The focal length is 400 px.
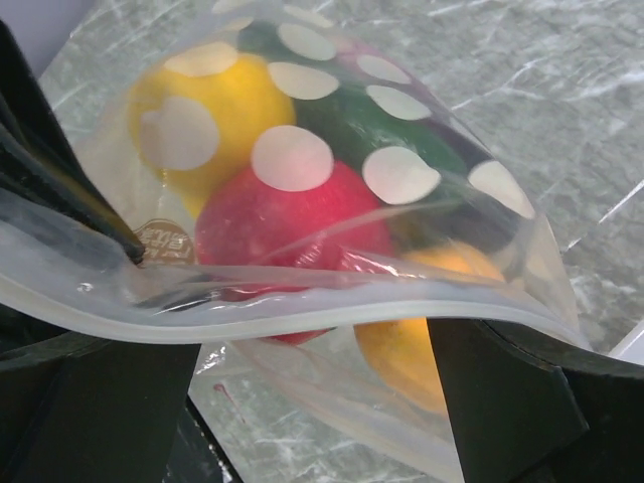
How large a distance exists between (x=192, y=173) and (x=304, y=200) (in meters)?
0.042

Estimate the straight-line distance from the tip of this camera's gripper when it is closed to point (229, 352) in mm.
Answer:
219

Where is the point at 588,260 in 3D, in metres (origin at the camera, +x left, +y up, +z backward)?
(-0.168, -0.014, -0.255)

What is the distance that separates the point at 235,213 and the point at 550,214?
0.222 meters

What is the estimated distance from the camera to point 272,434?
1.043ft

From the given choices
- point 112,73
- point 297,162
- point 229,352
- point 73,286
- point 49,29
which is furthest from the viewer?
point 49,29

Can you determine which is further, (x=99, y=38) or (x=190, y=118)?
(x=99, y=38)

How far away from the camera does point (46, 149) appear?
101 millimetres

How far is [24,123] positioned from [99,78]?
0.384 metres

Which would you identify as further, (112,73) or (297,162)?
(112,73)

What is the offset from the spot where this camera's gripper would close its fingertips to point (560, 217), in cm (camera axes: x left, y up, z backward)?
(-16.0, 3.3, -11.3)

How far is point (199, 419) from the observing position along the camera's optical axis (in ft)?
1.122

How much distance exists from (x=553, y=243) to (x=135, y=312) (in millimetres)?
259

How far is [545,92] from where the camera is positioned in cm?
27.2

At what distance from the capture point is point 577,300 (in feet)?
0.835

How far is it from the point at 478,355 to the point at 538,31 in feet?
0.903

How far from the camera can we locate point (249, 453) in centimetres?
32.4

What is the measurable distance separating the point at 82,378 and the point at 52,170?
4.9 cm

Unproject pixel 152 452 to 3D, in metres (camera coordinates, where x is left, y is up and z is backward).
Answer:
(0.047, -0.057, -0.104)

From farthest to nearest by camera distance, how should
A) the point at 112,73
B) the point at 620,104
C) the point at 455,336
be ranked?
the point at 112,73 > the point at 620,104 > the point at 455,336

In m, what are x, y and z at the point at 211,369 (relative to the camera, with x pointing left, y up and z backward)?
(0.102, -0.113, -0.342)

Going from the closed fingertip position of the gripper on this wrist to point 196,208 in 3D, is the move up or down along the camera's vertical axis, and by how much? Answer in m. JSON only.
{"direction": "up", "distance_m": 0.029}

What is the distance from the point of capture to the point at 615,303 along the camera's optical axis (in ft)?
0.812

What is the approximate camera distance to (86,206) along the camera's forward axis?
0.095 metres

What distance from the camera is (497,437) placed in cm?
8.6

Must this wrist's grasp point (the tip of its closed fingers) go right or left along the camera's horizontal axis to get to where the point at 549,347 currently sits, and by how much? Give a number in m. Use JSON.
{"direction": "right", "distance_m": 0.052}

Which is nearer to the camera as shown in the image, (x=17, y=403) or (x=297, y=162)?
(x=17, y=403)
